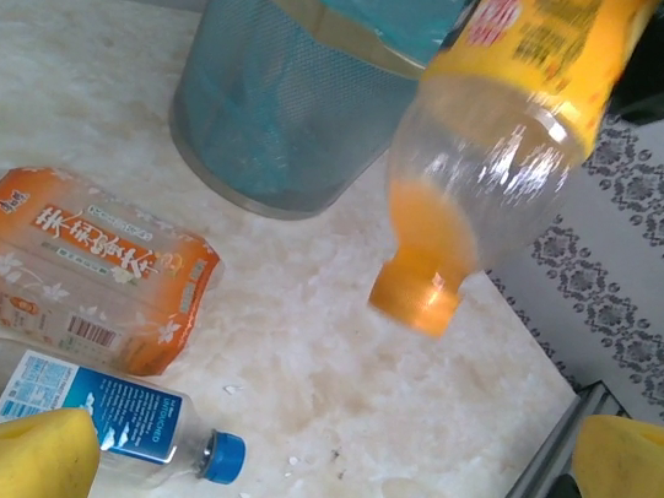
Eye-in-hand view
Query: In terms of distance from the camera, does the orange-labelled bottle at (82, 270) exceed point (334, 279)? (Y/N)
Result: N.
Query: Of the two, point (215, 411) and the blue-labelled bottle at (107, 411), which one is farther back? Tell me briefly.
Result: Point (215, 411) lies farther out.
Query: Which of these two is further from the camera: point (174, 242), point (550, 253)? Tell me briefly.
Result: My answer is point (550, 253).
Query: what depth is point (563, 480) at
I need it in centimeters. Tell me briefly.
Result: Point (563, 480) sits about 50.5 centimeters away.
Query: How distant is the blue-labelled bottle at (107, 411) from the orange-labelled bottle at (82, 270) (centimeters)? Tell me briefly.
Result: roughly 8.3 centimeters
